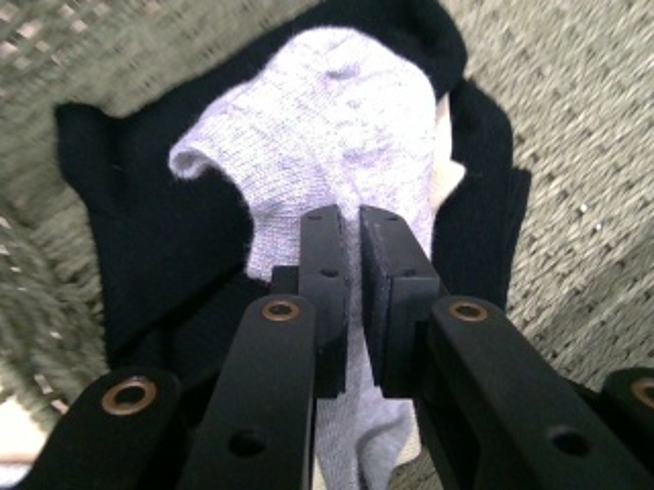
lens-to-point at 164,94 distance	178 mm
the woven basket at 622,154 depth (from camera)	187 mm
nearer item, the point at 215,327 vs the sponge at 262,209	not in view
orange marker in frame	false
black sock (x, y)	142,235
